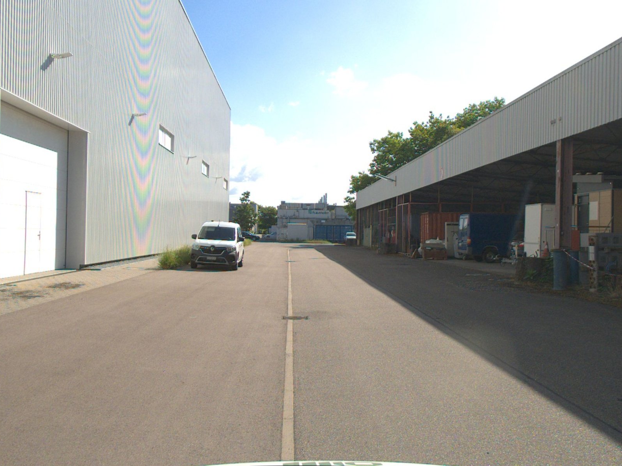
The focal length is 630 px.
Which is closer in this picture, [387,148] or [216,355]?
[216,355]

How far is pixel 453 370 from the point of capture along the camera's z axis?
23.2 ft

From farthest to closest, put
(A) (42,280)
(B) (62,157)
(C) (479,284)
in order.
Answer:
1. (B) (62,157)
2. (C) (479,284)
3. (A) (42,280)

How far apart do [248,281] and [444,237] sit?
21.0m

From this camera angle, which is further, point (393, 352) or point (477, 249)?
point (477, 249)

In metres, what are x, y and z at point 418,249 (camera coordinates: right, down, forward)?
(6.25, 0.93, 36.61)

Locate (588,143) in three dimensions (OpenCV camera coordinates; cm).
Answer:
(1116, -341, 2541)

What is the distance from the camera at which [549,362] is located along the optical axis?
7.41m

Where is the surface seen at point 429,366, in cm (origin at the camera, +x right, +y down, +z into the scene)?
(138, 149, 734)

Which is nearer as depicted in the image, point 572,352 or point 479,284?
point 572,352

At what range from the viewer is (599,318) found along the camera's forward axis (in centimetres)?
1086

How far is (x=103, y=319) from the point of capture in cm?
1041

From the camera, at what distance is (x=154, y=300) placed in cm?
1345

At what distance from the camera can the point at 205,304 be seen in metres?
13.2

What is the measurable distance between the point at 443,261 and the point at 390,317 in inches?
783

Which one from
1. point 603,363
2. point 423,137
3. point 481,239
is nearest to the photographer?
point 603,363

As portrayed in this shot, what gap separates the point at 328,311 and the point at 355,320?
1328mm

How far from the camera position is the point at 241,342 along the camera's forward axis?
29.1 feet

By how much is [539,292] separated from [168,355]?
10.8 m

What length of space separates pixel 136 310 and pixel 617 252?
12.1 m

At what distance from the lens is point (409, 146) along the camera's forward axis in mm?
77248

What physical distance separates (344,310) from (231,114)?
59.7m

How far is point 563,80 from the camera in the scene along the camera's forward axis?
57.3 feet
